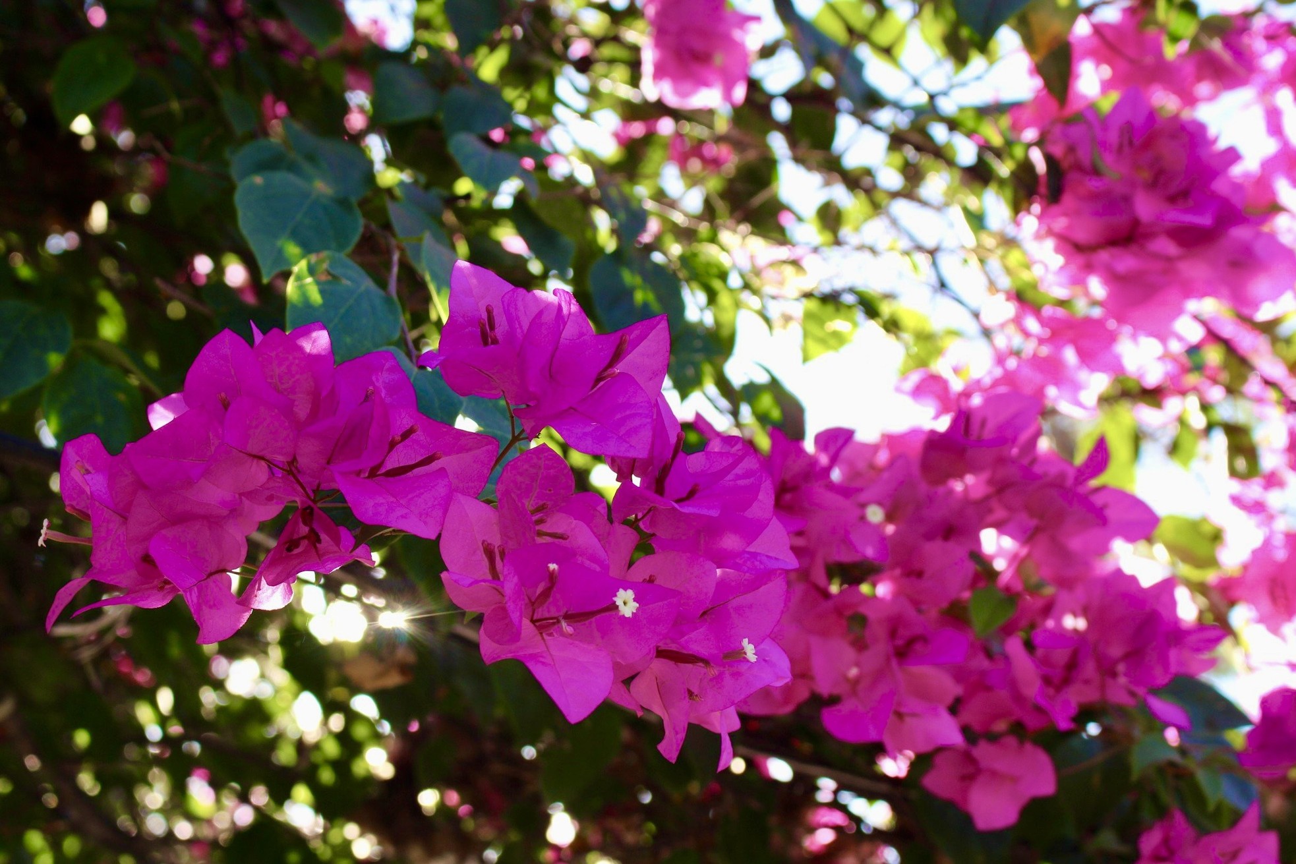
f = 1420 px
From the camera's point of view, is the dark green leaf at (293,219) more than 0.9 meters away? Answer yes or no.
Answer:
No.
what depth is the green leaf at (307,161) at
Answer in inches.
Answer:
Close to 17.9 inches.
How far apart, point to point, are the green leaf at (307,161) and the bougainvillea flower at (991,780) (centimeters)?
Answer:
~30.4 centimeters
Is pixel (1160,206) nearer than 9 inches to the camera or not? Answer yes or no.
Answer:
No.
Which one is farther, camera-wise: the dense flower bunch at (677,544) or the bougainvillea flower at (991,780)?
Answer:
It's the bougainvillea flower.
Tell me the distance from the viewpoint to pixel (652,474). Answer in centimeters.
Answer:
Approximately 32.6 centimeters.
